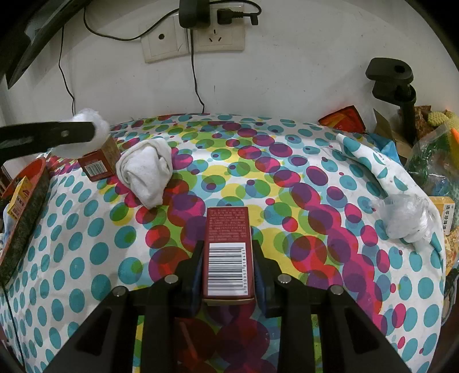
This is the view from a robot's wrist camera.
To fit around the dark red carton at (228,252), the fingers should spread 2.8cm.
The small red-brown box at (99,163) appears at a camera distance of 17.7cm.
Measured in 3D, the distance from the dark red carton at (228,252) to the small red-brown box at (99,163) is 19.4cm.
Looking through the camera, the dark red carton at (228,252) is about 9.7cm away.
